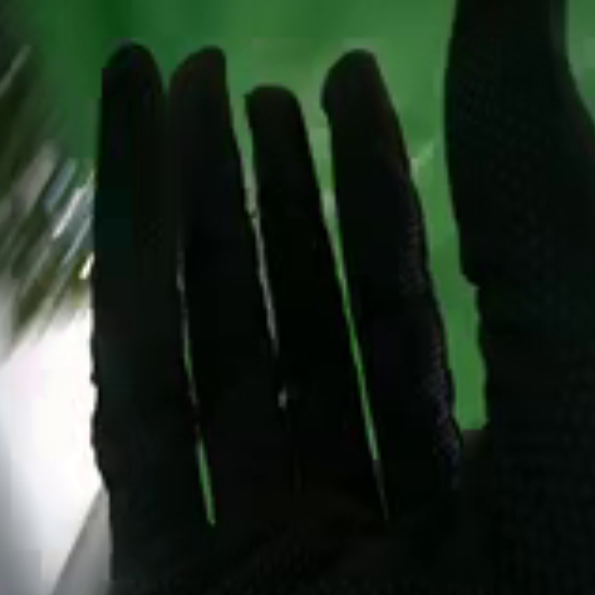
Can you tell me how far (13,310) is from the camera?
105.30 inches

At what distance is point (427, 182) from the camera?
1276 mm

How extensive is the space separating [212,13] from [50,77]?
0.465 m

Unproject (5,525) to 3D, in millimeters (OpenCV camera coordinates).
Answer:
(-1729, 760, 2608)

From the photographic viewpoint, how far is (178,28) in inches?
46.07

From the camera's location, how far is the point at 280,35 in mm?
1171

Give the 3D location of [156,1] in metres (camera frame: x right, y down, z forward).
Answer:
(-0.383, -0.453, 1.157)

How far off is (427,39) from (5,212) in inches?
97.31

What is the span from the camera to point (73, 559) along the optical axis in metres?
2.997

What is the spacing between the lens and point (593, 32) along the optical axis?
1.104m

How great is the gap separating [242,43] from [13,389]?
230.0 cm

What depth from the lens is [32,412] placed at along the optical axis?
2.791 meters

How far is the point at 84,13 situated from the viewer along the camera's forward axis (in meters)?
1.166

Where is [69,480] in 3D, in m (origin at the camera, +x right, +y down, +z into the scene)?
(-1.586, 0.715, 3.047)

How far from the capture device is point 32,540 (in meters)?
2.685
